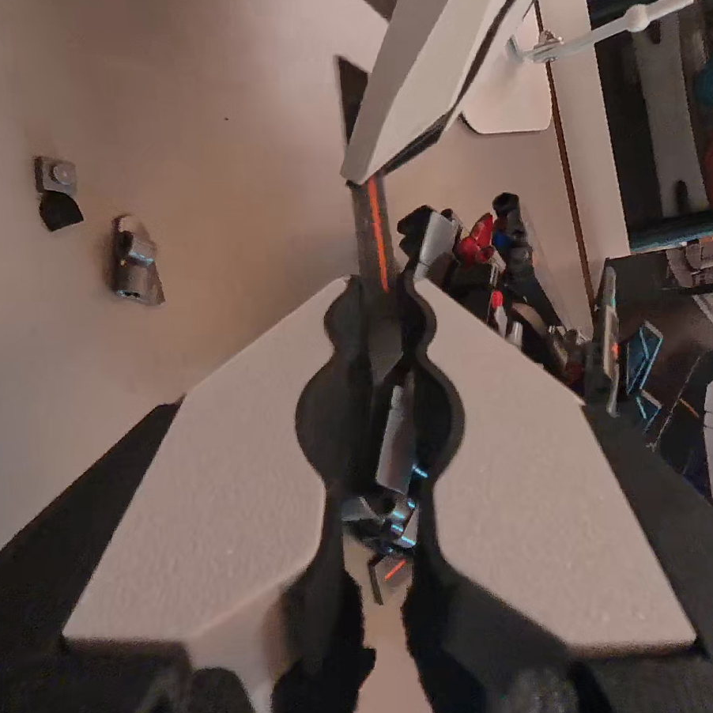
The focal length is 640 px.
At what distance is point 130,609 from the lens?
0.07 meters

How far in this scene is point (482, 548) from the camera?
0.240ft

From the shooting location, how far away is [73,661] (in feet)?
0.21

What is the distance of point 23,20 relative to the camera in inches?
5.94

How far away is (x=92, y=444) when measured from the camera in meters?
0.16

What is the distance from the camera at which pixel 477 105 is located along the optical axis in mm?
352
